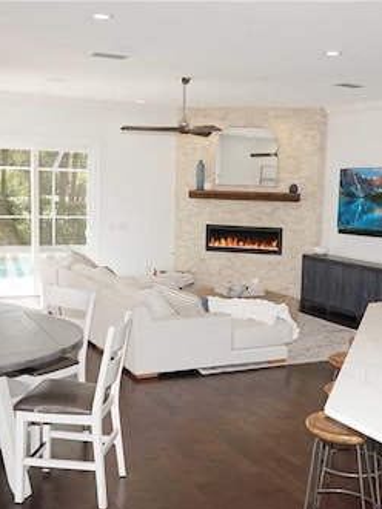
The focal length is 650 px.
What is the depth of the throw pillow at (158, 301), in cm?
599.6
